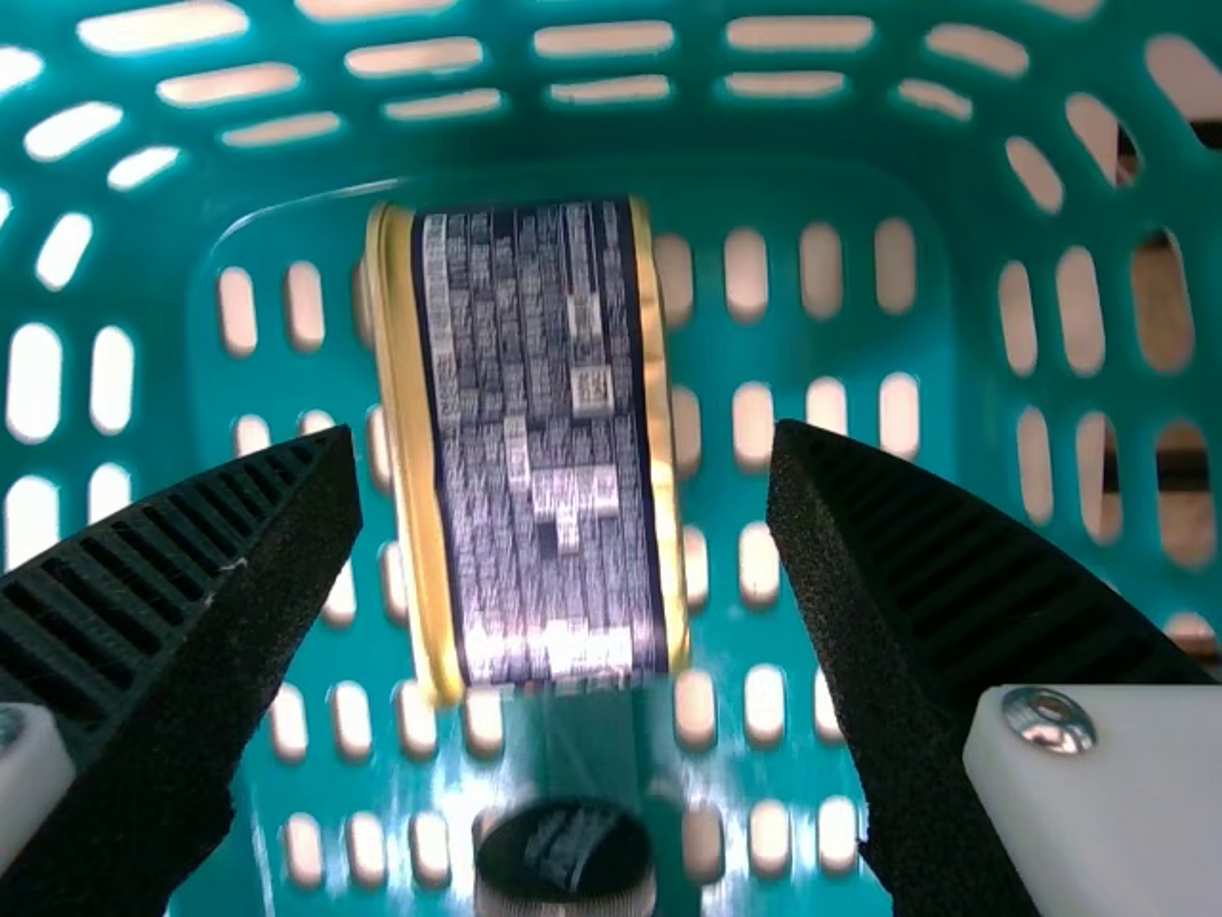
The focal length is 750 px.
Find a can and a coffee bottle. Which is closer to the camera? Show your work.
Can: pixel (537, 449), depth ~ 13.2 cm
Coffee bottle: pixel (568, 849), depth ~ 15.7 cm
Depths: 13.2 < 15.7
Answer: can
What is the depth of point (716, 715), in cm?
19.4
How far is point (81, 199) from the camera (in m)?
0.153
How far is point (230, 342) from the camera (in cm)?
18.8
